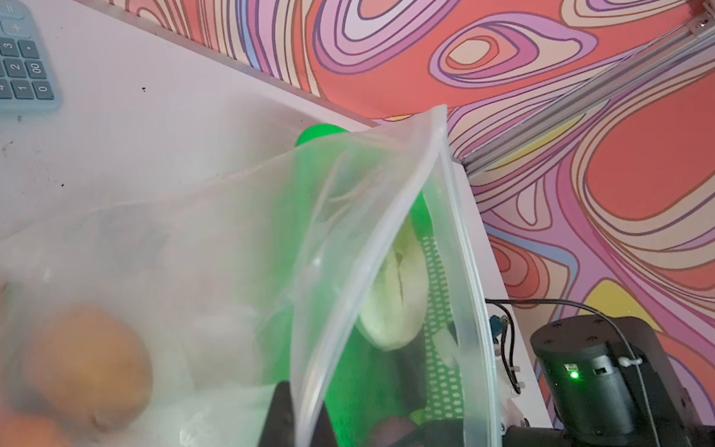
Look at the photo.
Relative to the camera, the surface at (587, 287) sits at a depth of 0.772m.
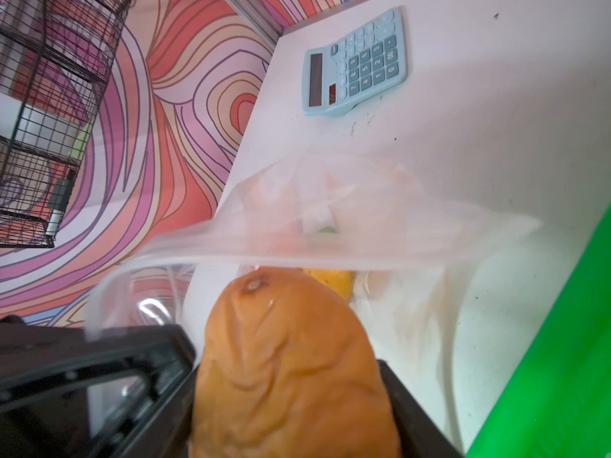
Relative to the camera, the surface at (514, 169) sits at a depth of 0.236m.
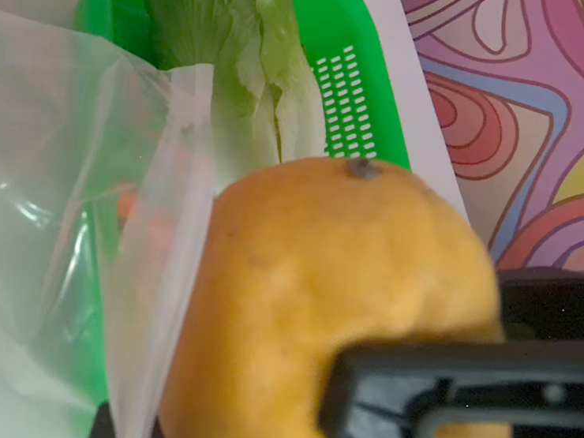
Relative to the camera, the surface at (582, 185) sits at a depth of 0.704m.
